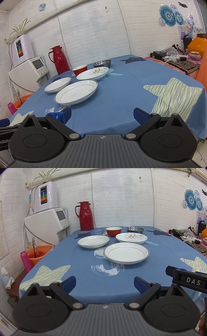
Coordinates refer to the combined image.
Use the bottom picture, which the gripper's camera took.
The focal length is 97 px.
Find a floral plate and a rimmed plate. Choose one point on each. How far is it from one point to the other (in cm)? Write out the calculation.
Floral plate: at (131, 237), depth ≈ 58.7 cm
Rimmed plate: at (126, 253), depth ≈ 39.4 cm
Difference across the image ≈ 12.4 cm
Depth difference = 58.7 - 39.4 = 19.3 cm
Total distance = √(difference across the image² + depth difference²) = √(12.4² + 19.3²) = 22.9 cm
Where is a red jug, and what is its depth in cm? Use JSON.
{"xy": [84, 216], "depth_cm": 85.1}
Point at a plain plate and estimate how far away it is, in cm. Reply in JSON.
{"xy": [93, 241], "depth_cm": 55.2}
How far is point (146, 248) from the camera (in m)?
0.377
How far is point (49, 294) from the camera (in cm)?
8.0
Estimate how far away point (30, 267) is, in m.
0.554
